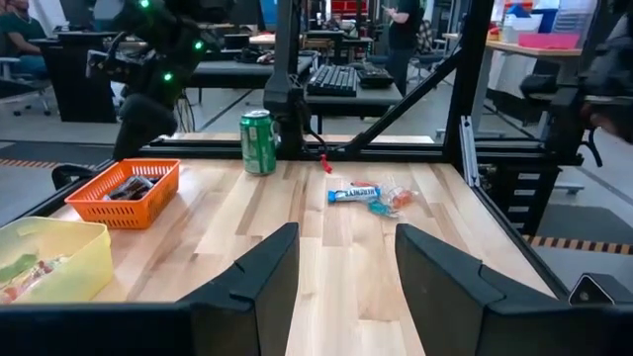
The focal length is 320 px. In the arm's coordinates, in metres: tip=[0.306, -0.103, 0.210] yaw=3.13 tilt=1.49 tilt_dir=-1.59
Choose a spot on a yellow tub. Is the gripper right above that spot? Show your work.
Yellow tub: pixel (51, 236)
Going straight down, the gripper lands: below the image
Error right in the image ≈ -0.336 m
Error up in the image ≈ 0.238 m
Image right, in the arm's axes = (cos(yaw), sin(yaw)) = (cos(3.13), sin(3.13)) = (-1.000, 0.012)
Image up, in the arm's axes = (-sin(yaw), cos(yaw)) = (-0.012, -1.000)
Move = error right × image right + error up × image up = -0.336 × (-1.000, 0.012) + 0.238 × (-0.012, -1.000) = (0.333, -0.242) m
Goal = tip + move = (0.306, -0.103) + (0.333, -0.242) = (0.639, -0.345) m
Length of the move = √(0.333² + (-0.242)²) = 0.412 m
Lined up (within 0.02 m)? 0.412 ≥ 0.02, so no
